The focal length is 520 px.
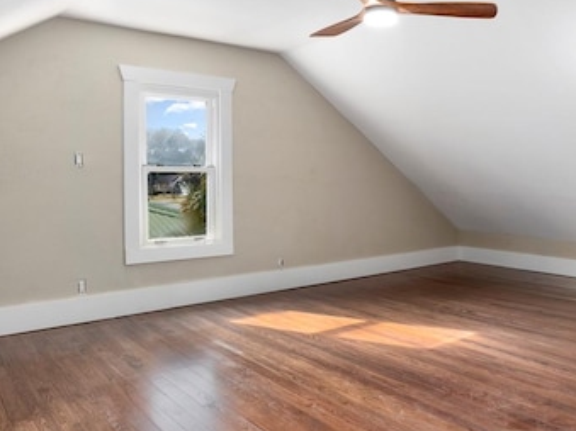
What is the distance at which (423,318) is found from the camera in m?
4.62

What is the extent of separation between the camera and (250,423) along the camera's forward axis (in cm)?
271

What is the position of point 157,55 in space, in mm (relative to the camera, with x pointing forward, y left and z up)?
(4910, 1227, 1531)

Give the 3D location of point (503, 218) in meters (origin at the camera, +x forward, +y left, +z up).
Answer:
(6.55, -2.83, -0.03)

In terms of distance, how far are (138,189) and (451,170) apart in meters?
3.59

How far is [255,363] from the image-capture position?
3542 mm

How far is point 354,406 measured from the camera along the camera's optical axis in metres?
2.86

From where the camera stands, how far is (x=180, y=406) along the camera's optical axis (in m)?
2.92

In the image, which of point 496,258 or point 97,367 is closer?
point 97,367

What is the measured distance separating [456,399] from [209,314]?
100 inches

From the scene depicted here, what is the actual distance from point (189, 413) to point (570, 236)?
5211 mm

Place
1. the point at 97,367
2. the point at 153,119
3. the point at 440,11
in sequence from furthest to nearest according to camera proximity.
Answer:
the point at 153,119 > the point at 97,367 > the point at 440,11

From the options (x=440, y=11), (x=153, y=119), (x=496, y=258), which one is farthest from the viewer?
(x=496, y=258)

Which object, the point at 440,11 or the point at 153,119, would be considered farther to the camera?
the point at 153,119

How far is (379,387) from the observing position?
10.2 ft

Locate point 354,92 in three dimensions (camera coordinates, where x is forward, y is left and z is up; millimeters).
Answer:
(5636, -751, 1379)

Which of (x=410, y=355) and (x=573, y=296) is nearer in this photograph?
(x=410, y=355)

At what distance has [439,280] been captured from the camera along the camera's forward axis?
20.4 ft

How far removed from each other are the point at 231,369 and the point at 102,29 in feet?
10.5

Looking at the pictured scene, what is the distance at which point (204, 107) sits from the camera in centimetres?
530

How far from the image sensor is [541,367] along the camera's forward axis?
335 cm

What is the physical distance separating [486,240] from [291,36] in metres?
4.24

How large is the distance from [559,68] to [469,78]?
2.64 ft
